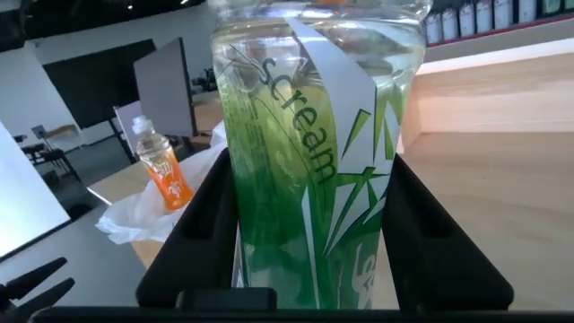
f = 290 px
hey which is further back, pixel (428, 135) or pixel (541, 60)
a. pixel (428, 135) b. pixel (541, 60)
a
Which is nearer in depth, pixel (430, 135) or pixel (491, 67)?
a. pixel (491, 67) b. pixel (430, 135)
a
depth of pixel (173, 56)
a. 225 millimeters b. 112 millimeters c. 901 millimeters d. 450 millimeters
c
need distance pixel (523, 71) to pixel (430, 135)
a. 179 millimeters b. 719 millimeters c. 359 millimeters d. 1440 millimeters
a
